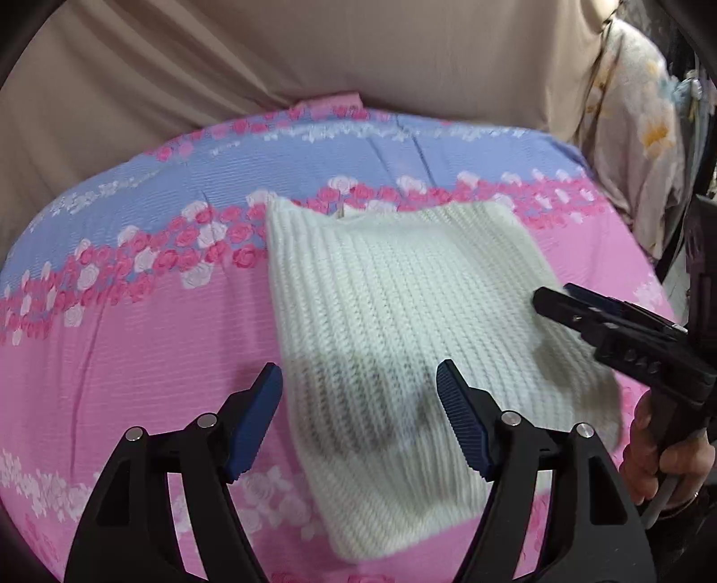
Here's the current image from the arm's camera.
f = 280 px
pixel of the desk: Desk not visible.
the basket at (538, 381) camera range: Not visible.
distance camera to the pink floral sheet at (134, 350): 19.0 cm.
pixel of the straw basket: Not in the image.
